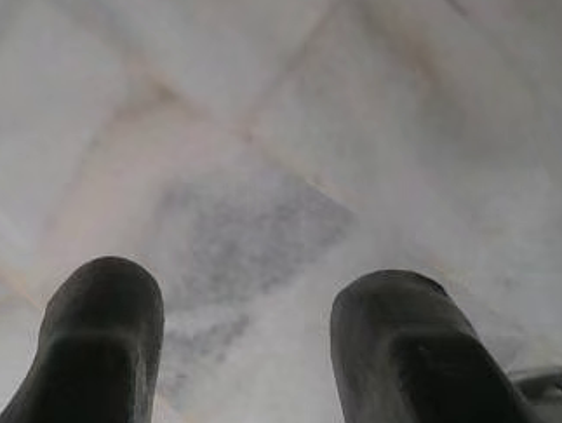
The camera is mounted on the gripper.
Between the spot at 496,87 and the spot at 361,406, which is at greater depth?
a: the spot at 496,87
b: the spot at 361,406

a

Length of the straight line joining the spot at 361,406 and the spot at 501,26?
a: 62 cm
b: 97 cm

a

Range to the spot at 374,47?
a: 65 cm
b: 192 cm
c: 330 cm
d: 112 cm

a

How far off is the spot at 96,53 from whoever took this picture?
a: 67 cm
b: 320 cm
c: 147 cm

a

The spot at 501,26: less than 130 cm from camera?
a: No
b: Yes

b

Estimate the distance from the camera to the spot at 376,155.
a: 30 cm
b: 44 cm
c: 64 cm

c

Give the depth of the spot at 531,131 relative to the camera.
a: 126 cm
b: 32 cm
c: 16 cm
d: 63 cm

d

